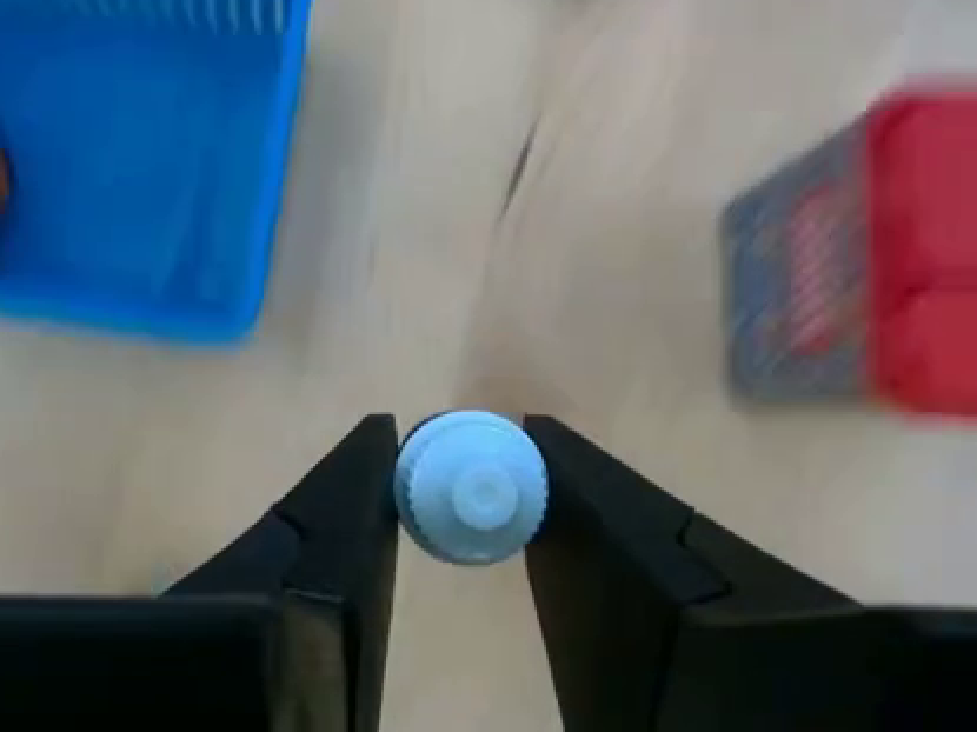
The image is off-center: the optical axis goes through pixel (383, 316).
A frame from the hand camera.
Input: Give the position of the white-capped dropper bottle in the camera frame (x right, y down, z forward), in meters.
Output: (0.009, 0.018, 0.080)
